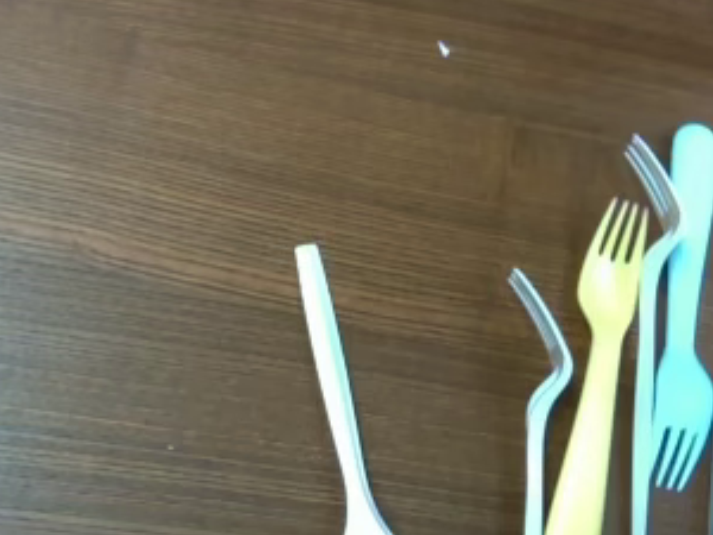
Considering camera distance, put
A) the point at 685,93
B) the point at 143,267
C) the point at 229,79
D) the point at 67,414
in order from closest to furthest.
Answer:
the point at 67,414 < the point at 143,267 < the point at 229,79 < the point at 685,93

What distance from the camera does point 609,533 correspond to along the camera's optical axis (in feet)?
0.983

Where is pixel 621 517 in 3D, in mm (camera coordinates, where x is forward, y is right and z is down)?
(302, 103, 97)

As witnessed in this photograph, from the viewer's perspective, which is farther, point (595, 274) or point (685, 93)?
point (685, 93)

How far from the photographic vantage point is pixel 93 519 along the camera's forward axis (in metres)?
0.262

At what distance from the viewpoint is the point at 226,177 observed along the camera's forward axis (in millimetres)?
309

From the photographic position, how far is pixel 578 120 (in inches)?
13.80

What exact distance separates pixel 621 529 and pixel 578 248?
114 mm

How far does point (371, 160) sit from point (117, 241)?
10.8cm

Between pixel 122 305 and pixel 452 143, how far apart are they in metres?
0.153

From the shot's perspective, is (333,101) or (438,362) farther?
(333,101)

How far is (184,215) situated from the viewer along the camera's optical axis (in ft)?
0.987

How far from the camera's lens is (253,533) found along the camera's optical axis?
272 mm

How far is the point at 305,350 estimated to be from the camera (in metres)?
0.295

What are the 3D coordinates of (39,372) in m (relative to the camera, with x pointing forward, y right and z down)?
(0.272, -0.116, 0.038)

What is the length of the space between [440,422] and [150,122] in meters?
0.165

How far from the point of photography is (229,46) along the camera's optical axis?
12.83 inches

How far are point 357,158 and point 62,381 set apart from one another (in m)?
0.147

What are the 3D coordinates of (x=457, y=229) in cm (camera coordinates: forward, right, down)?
(32.3, 4.1, -1.5)

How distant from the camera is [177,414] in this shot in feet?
0.914

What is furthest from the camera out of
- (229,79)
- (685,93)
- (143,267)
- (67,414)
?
(685,93)

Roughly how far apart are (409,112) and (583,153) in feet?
0.257

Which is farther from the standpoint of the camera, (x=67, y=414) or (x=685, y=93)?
(x=685, y=93)
